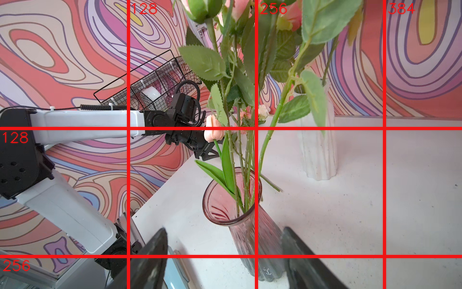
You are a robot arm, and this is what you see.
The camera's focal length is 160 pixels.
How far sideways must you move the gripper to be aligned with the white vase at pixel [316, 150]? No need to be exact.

right by 0.23m

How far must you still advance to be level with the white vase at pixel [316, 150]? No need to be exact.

~0.27m

